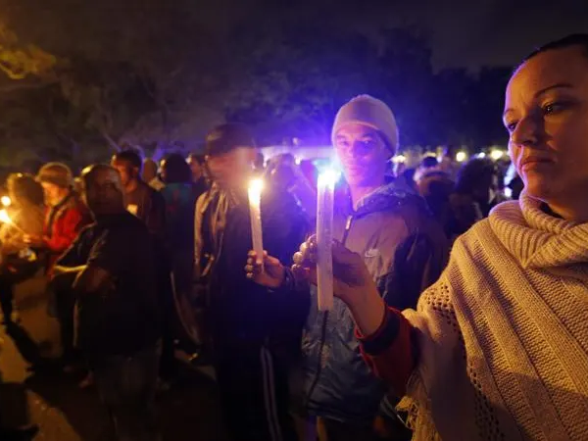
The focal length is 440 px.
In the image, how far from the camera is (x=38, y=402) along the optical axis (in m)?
5.03

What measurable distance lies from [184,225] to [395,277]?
3.80 meters

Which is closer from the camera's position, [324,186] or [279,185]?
[324,186]

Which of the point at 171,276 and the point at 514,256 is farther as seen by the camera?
the point at 171,276

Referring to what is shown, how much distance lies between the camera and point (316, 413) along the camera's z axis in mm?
2425

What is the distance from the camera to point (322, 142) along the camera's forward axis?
81.5ft

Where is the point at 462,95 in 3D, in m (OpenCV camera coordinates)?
(12.41, -9.22, 31.72)

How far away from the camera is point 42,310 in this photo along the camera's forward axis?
7.16 m

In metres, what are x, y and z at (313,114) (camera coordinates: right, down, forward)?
(1.06, -5.78, 23.68)

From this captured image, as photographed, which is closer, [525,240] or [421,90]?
[525,240]

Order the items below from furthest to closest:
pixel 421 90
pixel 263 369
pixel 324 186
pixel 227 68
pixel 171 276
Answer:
pixel 421 90
pixel 227 68
pixel 171 276
pixel 263 369
pixel 324 186

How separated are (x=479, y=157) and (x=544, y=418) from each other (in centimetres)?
553

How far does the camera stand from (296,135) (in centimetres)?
2473

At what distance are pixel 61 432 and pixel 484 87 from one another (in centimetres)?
3586

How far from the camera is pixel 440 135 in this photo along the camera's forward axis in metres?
31.2

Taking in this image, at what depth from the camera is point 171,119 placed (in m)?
24.0

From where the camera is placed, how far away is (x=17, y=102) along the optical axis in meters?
19.0

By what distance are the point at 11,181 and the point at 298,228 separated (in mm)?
4167

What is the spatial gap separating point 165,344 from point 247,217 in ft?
9.27

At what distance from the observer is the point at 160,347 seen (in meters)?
3.69

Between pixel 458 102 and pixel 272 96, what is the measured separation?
15.7 metres

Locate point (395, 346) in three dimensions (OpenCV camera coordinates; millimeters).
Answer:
(355, 439, 1509)

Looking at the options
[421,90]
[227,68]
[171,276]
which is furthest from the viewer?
[421,90]
